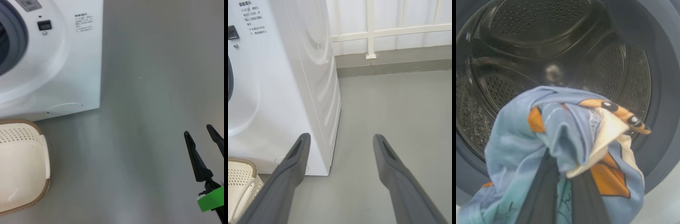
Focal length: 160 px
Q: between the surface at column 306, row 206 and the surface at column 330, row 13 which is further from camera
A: surface at column 330, row 13
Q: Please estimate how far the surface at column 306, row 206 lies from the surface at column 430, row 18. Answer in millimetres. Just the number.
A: 1116
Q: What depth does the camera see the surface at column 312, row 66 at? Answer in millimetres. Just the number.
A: 378
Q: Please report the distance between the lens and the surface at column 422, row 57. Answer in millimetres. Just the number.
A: 963
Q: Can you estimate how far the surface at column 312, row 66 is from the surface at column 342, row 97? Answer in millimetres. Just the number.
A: 491
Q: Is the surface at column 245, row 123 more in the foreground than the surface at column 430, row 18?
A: yes
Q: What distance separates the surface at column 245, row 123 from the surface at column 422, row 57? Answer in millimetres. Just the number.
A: 1000
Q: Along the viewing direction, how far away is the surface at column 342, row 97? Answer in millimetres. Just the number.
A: 861
